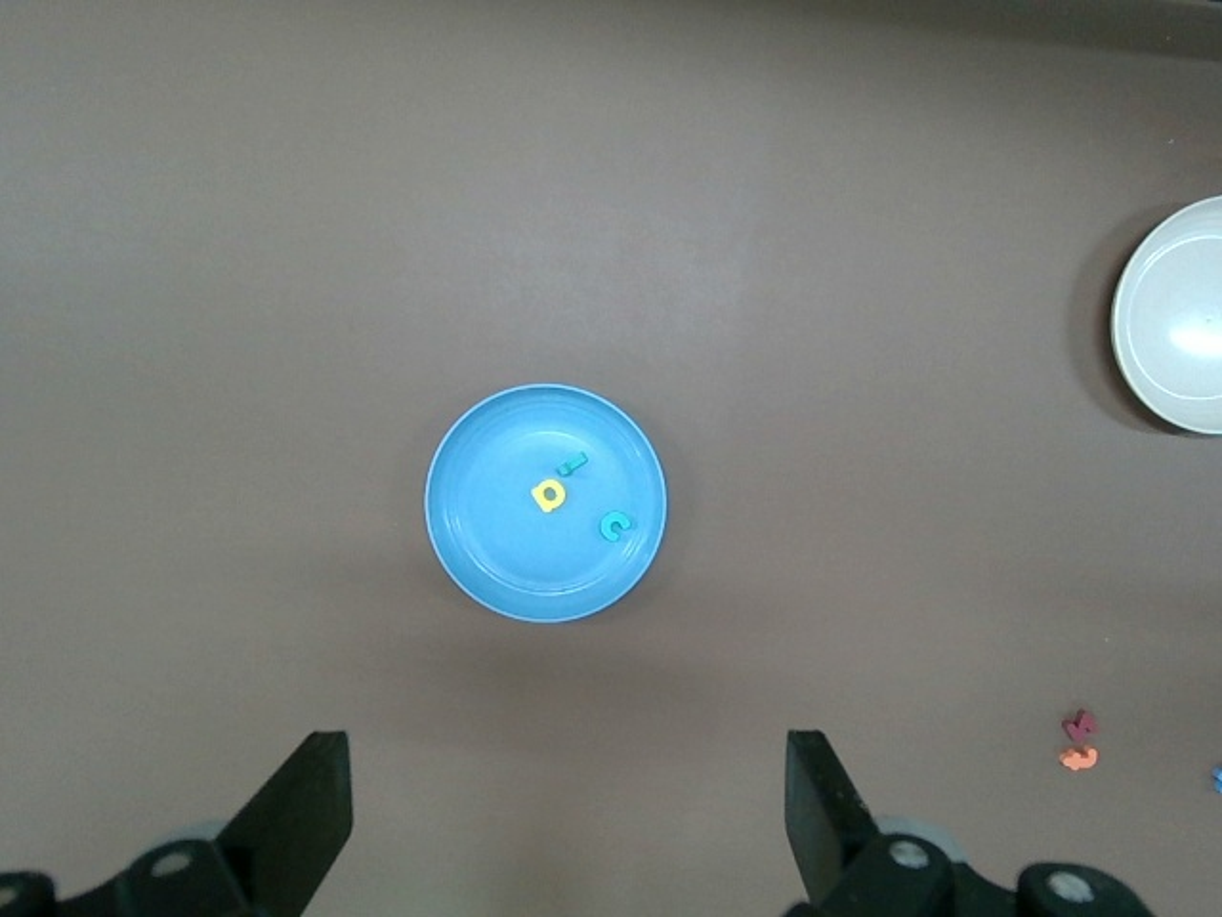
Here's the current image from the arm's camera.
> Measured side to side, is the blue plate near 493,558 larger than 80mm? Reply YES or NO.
YES
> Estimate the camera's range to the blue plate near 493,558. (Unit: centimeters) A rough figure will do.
63cm
